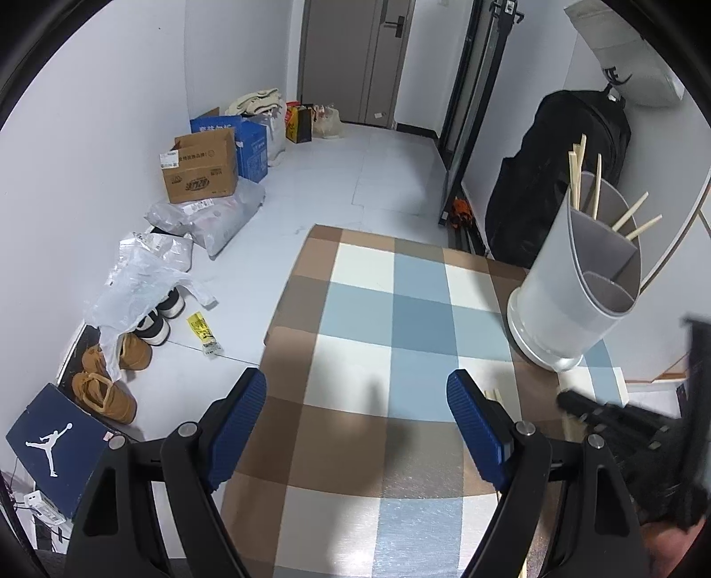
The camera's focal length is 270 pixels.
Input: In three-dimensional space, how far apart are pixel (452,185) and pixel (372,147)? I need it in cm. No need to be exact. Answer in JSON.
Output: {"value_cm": 93}
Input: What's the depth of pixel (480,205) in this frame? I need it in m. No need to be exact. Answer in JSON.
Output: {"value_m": 1.04}
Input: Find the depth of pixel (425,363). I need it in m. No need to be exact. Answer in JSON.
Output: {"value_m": 0.23}
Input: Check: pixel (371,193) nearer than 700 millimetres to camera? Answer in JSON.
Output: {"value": false}
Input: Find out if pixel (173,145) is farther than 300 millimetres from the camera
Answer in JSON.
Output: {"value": true}
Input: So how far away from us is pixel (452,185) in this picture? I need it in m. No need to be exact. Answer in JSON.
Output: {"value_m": 0.99}
